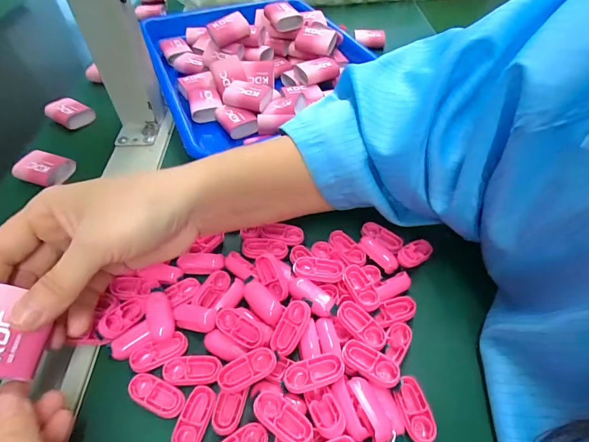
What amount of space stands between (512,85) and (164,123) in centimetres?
31.6

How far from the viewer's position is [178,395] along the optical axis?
0.207m

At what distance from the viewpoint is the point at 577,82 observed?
16.2 cm

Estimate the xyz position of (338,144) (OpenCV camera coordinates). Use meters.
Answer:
(0.031, -0.053, 0.252)

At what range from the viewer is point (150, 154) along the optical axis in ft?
1.178

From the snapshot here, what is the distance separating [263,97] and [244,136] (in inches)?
1.79

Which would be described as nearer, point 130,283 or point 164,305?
point 164,305

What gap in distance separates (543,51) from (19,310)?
28.0cm

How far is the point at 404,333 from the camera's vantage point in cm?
23.6

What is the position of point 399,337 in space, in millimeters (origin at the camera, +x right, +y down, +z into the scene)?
(68, 75, 236)

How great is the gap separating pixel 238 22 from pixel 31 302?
14.14 inches

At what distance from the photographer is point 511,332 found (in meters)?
0.213

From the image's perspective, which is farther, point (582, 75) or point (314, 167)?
point (314, 167)

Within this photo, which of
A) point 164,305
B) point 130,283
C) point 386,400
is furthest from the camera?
point 130,283

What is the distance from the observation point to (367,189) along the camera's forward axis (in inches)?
10.21

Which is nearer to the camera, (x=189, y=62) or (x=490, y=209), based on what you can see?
(x=490, y=209)

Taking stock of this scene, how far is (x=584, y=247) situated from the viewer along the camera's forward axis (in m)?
0.175

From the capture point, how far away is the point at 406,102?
248 mm

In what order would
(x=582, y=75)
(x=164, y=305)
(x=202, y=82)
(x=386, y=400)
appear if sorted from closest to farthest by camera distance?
(x=582, y=75), (x=386, y=400), (x=164, y=305), (x=202, y=82)

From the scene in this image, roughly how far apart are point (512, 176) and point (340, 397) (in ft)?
0.498

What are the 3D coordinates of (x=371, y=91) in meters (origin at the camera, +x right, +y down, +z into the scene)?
(0.054, -0.091, 0.256)

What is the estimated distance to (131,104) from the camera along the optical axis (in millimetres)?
366

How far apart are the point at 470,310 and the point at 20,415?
262 mm
